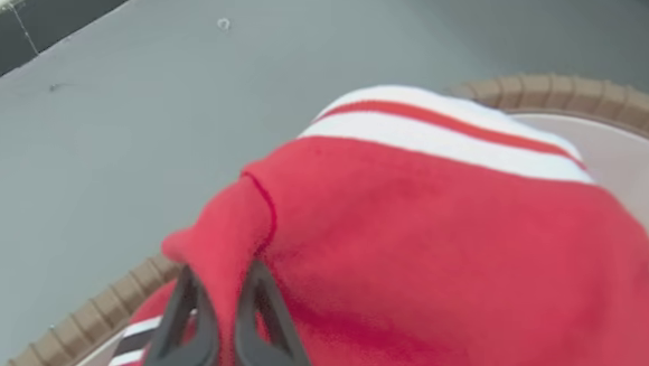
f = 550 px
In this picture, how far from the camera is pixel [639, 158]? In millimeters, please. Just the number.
181
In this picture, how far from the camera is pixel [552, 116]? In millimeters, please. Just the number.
177
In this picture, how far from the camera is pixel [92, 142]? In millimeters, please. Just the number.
340
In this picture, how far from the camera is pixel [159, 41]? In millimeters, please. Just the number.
386
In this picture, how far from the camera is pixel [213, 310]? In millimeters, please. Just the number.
86
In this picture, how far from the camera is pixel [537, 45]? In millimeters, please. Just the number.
404
